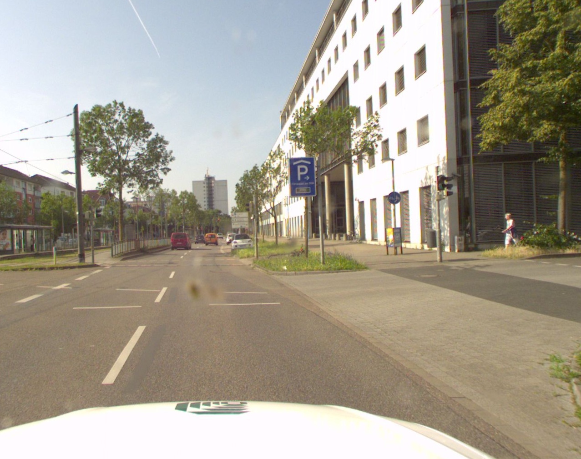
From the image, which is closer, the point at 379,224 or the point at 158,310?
the point at 158,310

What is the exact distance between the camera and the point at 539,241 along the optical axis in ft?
60.8

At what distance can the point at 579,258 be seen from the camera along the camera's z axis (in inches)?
666

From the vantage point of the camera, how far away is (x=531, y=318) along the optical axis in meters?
7.84

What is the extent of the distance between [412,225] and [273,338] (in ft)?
67.7

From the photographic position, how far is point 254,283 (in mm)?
14121

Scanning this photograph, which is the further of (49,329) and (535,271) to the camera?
(535,271)

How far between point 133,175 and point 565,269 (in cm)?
2536

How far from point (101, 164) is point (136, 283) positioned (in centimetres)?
1780

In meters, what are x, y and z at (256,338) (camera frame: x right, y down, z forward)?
(-0.55, 1.58, 6.49)

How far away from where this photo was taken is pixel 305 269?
16869mm

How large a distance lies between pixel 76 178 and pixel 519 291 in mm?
19791

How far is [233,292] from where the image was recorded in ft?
38.3

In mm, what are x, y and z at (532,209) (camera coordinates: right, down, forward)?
(10515, -878, 22430)

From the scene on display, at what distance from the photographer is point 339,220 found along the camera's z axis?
215ft

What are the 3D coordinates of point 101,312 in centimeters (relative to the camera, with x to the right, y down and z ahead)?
(-396, 170, 860)

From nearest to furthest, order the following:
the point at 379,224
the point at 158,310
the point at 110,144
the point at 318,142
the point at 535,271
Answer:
the point at 158,310, the point at 535,271, the point at 318,142, the point at 379,224, the point at 110,144

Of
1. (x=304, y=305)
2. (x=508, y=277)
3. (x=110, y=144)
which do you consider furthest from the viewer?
(x=110, y=144)

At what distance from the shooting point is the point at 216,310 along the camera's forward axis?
8758 mm

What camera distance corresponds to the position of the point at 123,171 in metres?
35.2

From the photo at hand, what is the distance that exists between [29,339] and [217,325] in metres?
2.96

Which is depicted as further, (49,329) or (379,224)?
(379,224)

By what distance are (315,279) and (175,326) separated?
26.9ft
